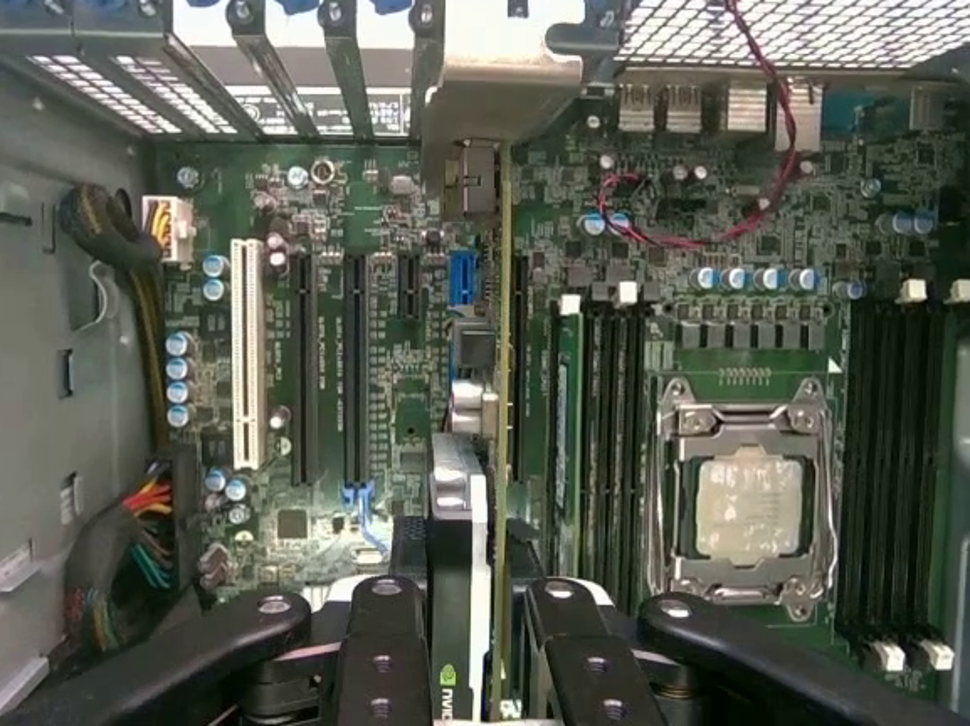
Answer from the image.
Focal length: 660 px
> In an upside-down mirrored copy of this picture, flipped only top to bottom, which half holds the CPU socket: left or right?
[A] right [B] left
[A] right
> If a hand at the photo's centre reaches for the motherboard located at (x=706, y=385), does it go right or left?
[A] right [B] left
[A] right
